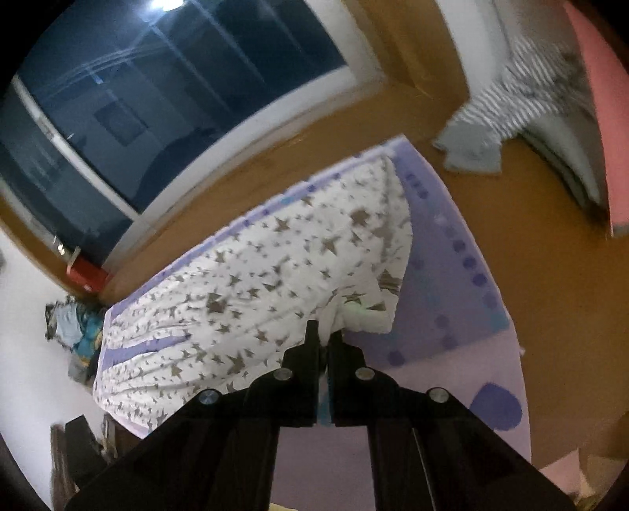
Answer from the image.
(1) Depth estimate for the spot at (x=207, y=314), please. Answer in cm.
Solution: The spot at (x=207, y=314) sits 30.5 cm from the camera.
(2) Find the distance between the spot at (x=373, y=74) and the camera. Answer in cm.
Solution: The estimated depth of the spot at (x=373, y=74) from the camera is 31.1 cm.
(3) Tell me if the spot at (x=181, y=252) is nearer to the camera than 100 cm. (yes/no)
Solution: yes
